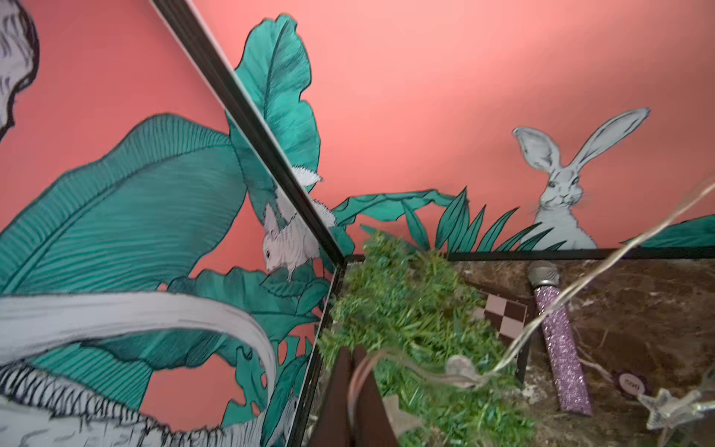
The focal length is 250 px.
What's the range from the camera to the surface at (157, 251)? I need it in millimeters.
339
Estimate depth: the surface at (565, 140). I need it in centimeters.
40.9
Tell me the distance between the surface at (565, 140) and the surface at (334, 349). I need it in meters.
0.467
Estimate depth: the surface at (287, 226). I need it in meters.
0.601
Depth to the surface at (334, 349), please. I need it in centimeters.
27.5
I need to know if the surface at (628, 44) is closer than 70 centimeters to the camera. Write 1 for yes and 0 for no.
1
